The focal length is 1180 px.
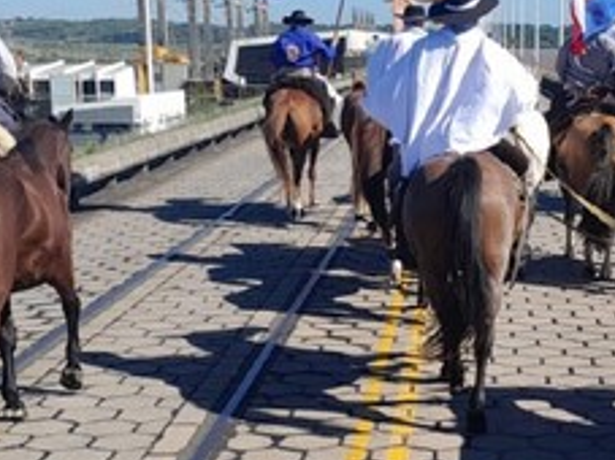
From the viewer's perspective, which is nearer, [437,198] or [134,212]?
[437,198]

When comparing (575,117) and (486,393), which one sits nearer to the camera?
(486,393)

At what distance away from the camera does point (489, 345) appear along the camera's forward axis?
715 centimetres

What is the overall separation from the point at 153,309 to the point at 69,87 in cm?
3410

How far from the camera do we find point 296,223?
15318mm

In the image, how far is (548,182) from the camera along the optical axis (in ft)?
61.9

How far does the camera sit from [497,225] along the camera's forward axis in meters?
7.21

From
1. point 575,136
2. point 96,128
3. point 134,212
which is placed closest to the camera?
point 575,136

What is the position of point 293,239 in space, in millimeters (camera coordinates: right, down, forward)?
(-148, 114, 14095)

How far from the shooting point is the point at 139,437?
710 centimetres

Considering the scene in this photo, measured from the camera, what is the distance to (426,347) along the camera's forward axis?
7903 millimetres

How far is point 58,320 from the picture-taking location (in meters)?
10.3

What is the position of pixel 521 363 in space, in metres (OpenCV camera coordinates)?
(1.56, 0.98, 8.51)

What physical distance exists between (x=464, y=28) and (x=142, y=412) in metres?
3.42

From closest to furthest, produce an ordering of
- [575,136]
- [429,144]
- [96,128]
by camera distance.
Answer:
[429,144], [575,136], [96,128]

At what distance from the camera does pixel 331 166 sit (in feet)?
76.8

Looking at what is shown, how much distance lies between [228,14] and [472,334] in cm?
4952

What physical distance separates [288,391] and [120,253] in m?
6.04

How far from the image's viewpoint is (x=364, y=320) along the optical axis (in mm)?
9902

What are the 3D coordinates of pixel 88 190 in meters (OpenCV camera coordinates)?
(-3.28, -0.59, 18.40)

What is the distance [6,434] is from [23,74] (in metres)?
4.30

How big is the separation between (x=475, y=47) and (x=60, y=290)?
3.26 meters

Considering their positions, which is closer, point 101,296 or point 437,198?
point 437,198
